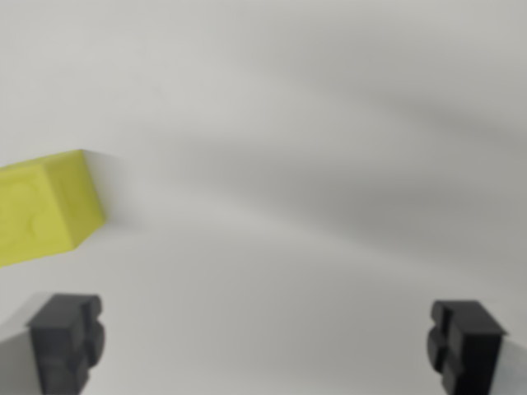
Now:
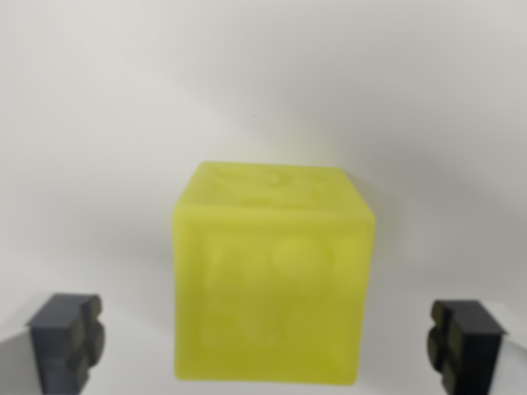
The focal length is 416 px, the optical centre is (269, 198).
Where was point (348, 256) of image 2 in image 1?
[42, 185]
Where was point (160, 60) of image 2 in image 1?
out of view
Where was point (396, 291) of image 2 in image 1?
[139, 209]
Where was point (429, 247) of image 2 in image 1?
[145, 178]
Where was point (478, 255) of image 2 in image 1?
[173, 175]
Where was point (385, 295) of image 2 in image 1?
[134, 212]
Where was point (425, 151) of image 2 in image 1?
[118, 126]
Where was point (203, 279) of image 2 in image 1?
out of view
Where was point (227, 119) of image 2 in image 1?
[9, 139]
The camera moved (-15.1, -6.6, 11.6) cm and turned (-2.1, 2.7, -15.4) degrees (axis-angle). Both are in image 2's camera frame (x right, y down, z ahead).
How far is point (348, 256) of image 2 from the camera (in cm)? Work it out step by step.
Match in image 1: (42, 185)
Lens distortion: small
With the camera's turn undone = (42, 185) rotated by (2.1, -2.7, 15.4) degrees = (29, 105)
Parallax in x = 29 - 348 = -319 px
Pixels from centre = 29 - 269 = -240 px
Depth = (focal length * move right - pixels from centre * move ahead) / parallax = (416 * (-15.1) - (-240) * 11.6) / (-319) = (-6281.6 - (-2784)) / (-319) = -3497.6 / (-319) = 11.0 cm
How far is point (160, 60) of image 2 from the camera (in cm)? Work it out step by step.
Match in image 1: out of view, so can't triangulate
Estimated depth ≈ 14.5 cm
